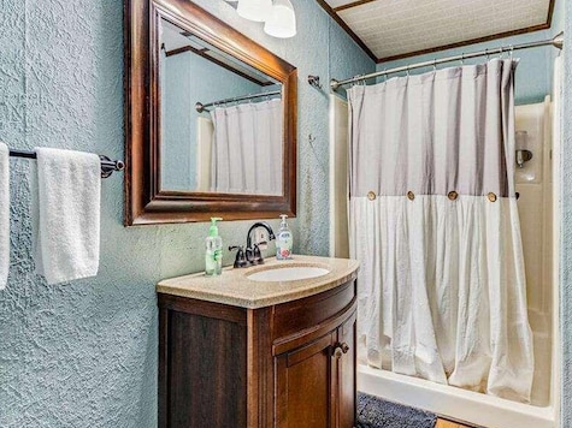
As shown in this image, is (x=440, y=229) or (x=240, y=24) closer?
(x=240, y=24)

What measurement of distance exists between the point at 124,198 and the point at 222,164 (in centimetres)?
47

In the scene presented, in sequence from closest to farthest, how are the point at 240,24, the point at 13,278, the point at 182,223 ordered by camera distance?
the point at 13,278 < the point at 182,223 < the point at 240,24

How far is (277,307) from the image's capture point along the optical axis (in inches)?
39.8

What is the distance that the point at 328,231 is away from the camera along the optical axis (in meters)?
2.22

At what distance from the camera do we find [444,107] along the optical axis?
6.26 ft

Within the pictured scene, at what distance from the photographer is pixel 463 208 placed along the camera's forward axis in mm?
1879

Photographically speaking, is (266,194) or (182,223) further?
(266,194)

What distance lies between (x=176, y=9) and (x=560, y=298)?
1.92 m

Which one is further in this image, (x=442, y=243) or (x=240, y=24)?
(x=442, y=243)

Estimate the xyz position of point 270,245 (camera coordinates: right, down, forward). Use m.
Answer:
(-0.07, 0.16, 1.73)

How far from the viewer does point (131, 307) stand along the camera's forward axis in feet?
3.65

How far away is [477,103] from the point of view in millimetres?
1825

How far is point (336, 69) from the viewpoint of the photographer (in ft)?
7.40

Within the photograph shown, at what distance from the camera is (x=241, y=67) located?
60.1 inches

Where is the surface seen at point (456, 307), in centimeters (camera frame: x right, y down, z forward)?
(100, 54, 196)

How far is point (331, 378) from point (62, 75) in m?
1.24

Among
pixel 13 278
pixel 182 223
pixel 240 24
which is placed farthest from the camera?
pixel 240 24

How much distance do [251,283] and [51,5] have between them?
94 centimetres

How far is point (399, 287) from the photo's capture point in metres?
2.06

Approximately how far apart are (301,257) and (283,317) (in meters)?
0.74

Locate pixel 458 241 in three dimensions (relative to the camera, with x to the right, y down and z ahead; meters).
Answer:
(1.00, 0.16, 1.92)

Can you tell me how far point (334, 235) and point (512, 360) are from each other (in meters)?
1.22
